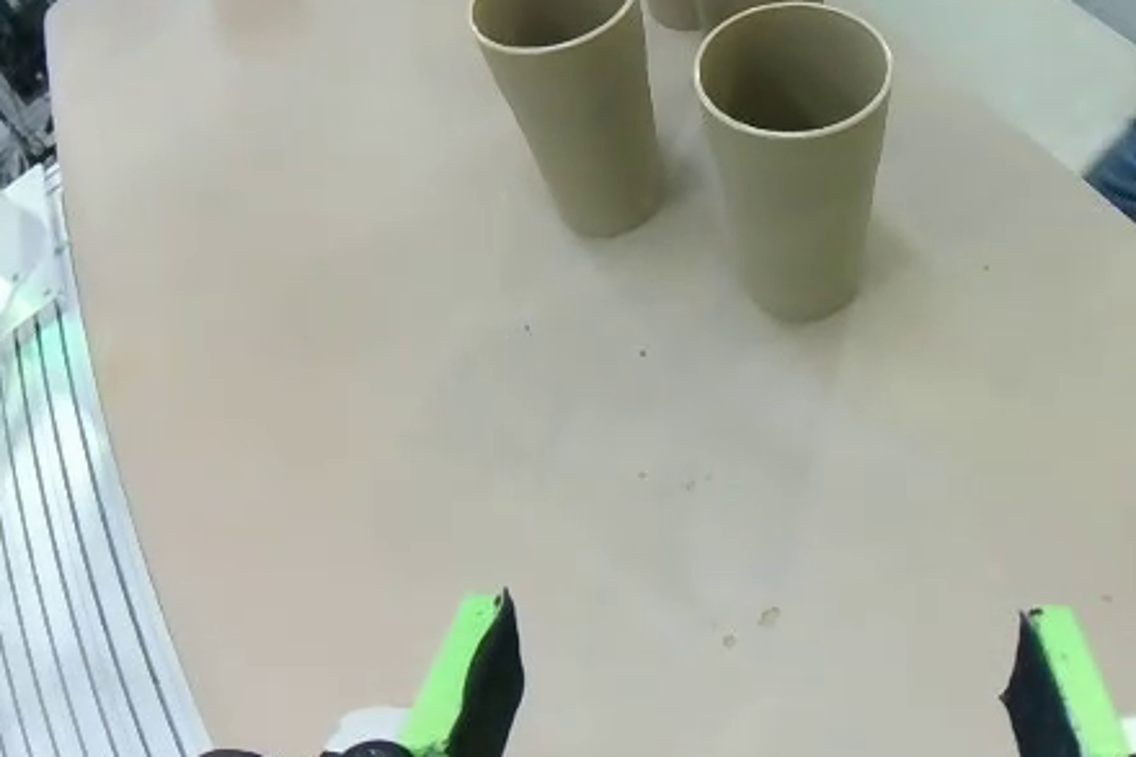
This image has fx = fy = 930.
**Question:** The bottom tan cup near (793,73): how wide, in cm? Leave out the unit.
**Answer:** 7.3

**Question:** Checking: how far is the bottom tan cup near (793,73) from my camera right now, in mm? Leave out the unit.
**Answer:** 444

